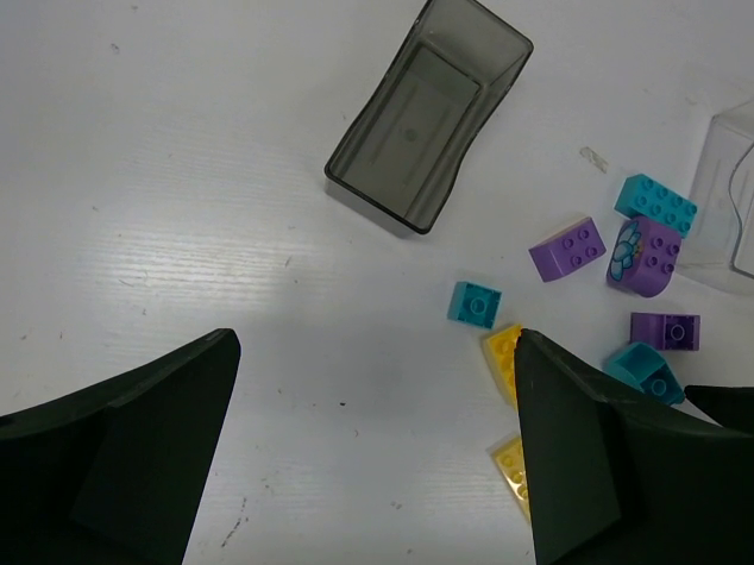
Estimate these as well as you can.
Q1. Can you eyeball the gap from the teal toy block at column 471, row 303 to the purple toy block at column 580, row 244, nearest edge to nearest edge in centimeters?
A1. 4.6

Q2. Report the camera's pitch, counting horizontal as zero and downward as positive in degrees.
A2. 79

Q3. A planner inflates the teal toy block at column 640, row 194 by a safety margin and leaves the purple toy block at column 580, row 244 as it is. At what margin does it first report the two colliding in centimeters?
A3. 3.3

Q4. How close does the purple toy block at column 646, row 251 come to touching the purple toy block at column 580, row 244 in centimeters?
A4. 1.8

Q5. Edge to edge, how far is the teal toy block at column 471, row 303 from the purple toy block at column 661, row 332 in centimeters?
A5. 13.2

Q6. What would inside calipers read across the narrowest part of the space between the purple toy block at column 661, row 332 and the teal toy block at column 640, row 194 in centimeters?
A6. 6.5

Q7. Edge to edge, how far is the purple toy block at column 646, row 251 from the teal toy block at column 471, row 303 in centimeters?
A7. 10.6

